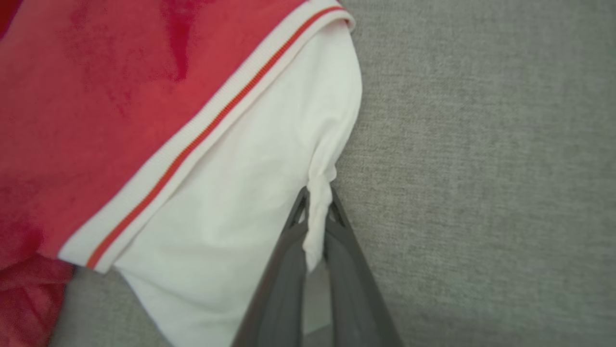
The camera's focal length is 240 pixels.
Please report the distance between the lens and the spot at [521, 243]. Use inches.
Around 3.3 inches.
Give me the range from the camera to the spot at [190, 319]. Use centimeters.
Around 8.9 centimeters.
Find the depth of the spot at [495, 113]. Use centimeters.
Around 9.5 centimeters.
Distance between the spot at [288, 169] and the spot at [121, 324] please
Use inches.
Around 4.0 inches.
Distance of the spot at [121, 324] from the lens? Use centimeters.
Around 10.1 centimeters.
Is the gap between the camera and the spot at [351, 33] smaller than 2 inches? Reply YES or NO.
NO.
